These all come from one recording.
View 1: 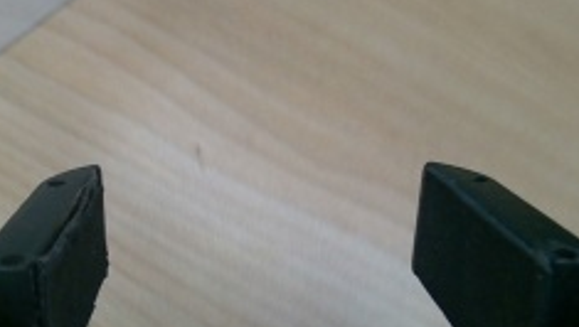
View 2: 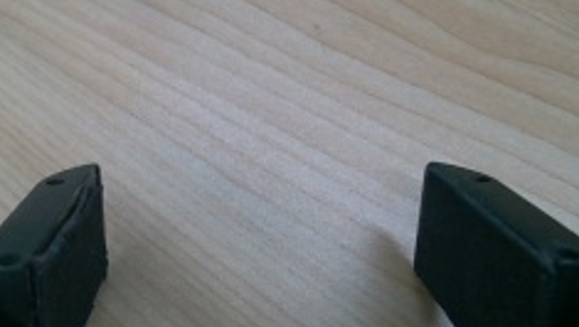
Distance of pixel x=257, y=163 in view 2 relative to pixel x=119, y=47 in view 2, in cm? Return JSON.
{"answer_cm": 4.6}
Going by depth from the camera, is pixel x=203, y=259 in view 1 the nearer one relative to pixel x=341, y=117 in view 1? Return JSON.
{"answer": true}
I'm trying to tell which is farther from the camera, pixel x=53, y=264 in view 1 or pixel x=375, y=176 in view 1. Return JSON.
{"answer": "pixel x=375, y=176 in view 1"}
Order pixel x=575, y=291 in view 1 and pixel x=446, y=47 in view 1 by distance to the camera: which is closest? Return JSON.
{"answer": "pixel x=575, y=291 in view 1"}
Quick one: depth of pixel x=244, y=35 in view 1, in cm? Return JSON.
{"answer_cm": 20.7}
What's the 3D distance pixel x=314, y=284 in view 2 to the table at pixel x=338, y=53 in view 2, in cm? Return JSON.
{"answer_cm": 5.9}
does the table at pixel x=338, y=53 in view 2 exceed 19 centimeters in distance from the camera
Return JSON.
{"answer": false}
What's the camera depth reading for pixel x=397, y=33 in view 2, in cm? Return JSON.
{"answer_cm": 14.1}
